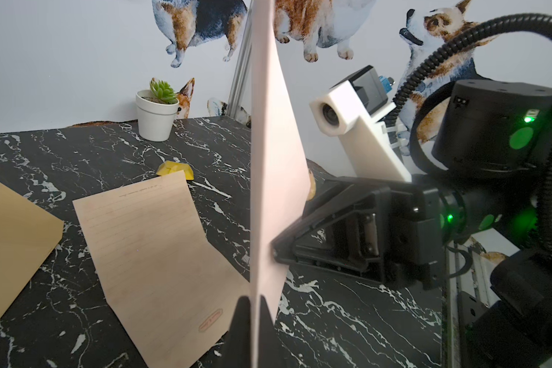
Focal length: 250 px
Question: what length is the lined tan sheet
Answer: 19.0 cm.

